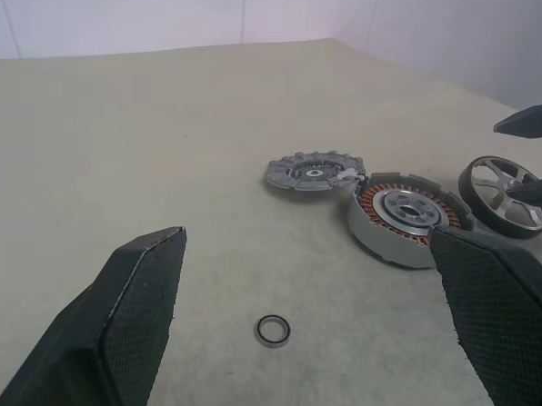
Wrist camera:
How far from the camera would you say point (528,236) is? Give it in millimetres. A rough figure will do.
Approximately 280 millimetres.

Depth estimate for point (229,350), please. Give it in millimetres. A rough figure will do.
Approximately 182 millimetres.

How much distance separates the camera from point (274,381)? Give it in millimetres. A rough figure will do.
Approximately 173 millimetres.

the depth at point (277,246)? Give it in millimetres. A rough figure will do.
Approximately 246 millimetres.

